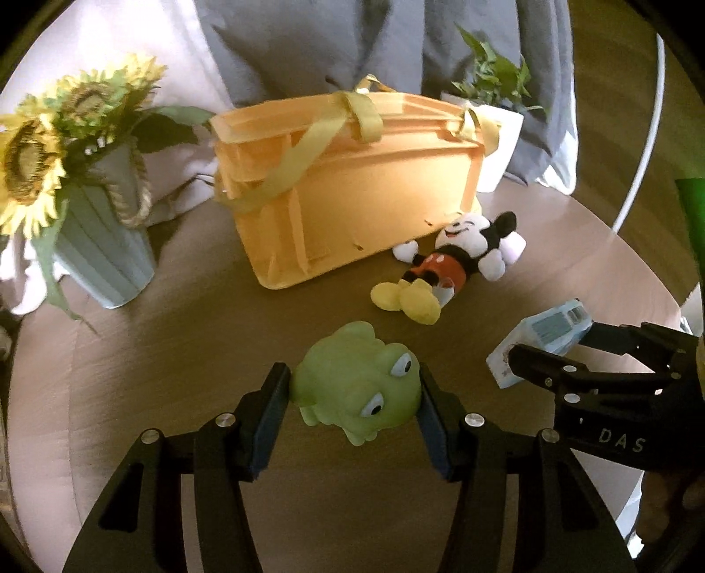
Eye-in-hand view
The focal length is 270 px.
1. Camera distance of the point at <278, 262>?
0.226 m
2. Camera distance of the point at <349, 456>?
0.154 m
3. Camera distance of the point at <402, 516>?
0.125 m
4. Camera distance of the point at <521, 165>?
0.425 m
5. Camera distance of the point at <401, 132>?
0.186 m
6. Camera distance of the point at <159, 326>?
0.219 m
